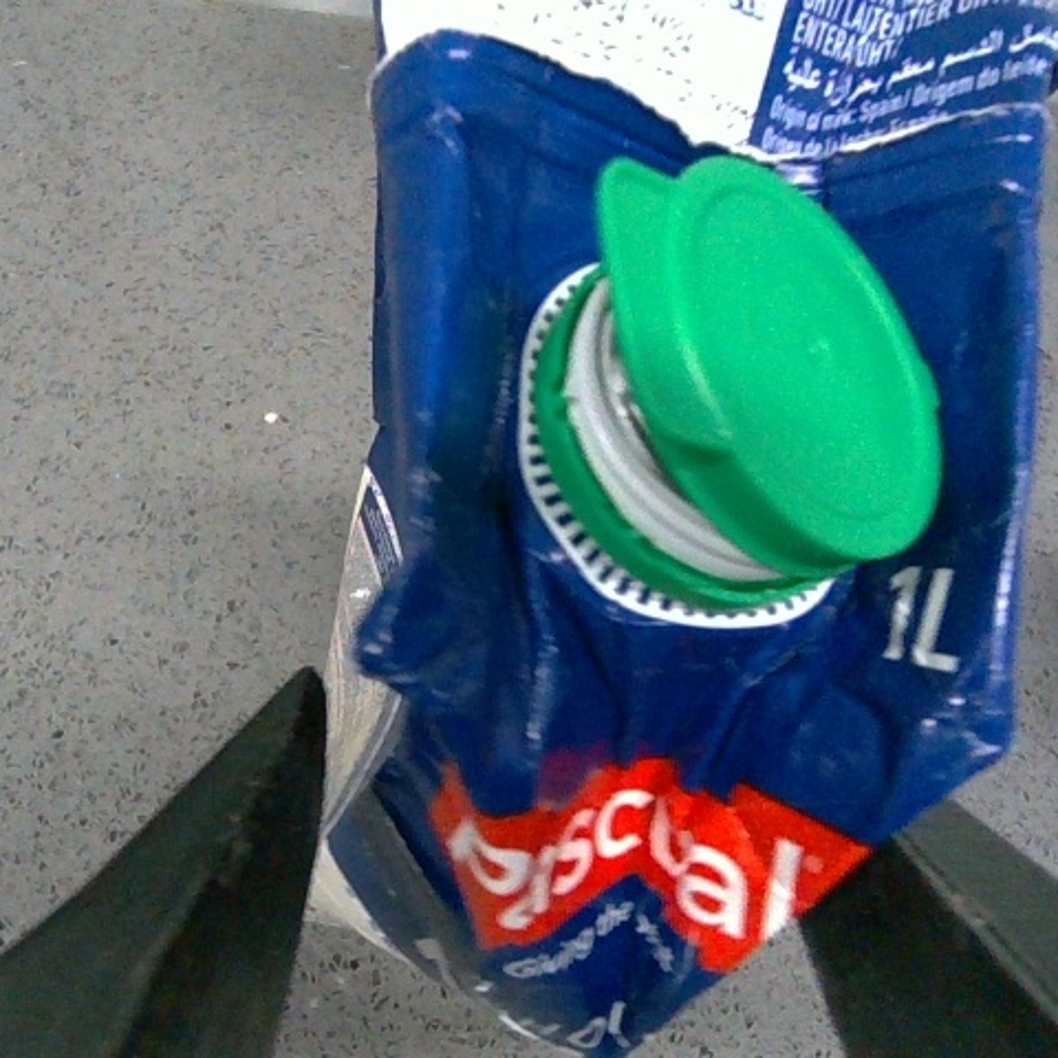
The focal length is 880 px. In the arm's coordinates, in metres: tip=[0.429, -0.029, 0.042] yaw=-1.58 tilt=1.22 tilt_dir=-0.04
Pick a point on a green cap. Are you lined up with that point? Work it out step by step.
Green cap: at (763, 384)
Going straight down, the gripper lands at: (528, 728)
Error right in the image ≈ 0.007 m
Error up in the image ≈ -0.002 m
Image right, in the arm's axes = (cos(yaw), sin(yaw)) = (cos(-1.58), sin(-1.58)) = (-0.009, -1.000)
Image up, in the arm's axes = (-sin(yaw), cos(yaw)) = (1.000, -0.009)
Move = error right * image right + error up * image up = 0.007 * (-0.009, -1.000) + (-0.002) * (1.000, -0.009) = (-0.002, -0.007) m
Target = tip + move = (0.429, -0.029) + (-0.002, -0.007) = (0.427, -0.036) m
Length of the move = sqrt((-0.002)^2 + (-0.007)^2) = 0.007 m
Lined up (within 0.02 m)? 0.007 < 0.02, so yes
